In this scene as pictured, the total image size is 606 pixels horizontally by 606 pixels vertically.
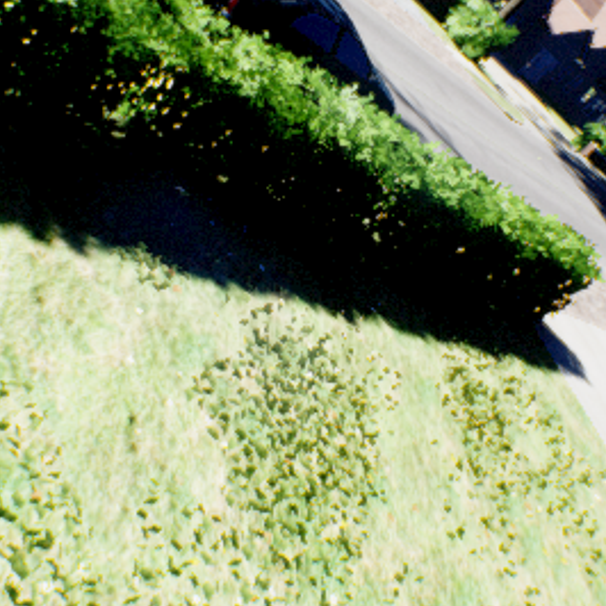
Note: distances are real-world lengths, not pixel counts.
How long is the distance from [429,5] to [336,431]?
105 ft

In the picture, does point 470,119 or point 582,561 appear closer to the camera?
point 582,561

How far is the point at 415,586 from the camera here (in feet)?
24.0

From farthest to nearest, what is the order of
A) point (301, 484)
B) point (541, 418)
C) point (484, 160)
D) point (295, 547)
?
point (484, 160) → point (541, 418) → point (301, 484) → point (295, 547)

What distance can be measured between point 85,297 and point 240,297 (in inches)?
79.0

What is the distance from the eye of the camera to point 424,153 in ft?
33.3

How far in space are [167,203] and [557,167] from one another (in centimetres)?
2737

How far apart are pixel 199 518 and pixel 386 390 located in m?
3.71

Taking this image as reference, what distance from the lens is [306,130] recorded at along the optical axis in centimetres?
814

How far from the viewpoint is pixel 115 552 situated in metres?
5.19

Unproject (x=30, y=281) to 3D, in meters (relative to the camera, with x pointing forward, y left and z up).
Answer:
(5.96, 2.19, 0.22)

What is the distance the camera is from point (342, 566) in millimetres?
6748

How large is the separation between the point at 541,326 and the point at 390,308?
235 inches

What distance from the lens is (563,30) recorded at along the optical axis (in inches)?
1754

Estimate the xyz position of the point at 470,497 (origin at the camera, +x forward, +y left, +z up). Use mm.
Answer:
(9011, -1992, -2222)

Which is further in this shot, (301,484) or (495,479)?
(495,479)

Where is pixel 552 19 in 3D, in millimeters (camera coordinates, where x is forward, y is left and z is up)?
(45133, -16352, 18653)

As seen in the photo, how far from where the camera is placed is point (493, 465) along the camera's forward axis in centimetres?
996

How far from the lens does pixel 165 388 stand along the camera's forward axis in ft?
21.0

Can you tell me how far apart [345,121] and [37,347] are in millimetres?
4556

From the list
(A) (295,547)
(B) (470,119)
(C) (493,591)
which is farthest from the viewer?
(B) (470,119)

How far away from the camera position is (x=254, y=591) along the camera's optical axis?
588 centimetres

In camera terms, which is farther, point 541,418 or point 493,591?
point 541,418
